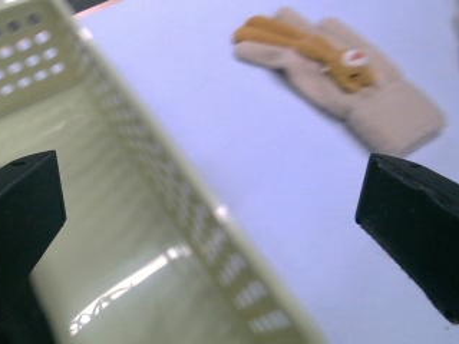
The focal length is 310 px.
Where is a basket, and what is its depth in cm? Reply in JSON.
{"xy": [151, 274], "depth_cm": 20.5}
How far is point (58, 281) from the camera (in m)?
0.20
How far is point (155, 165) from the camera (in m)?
0.19
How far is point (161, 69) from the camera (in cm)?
30.2
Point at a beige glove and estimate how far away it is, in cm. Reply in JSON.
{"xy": [390, 115], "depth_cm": 25.3}
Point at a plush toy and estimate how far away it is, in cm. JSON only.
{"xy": [343, 60], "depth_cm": 26.7}
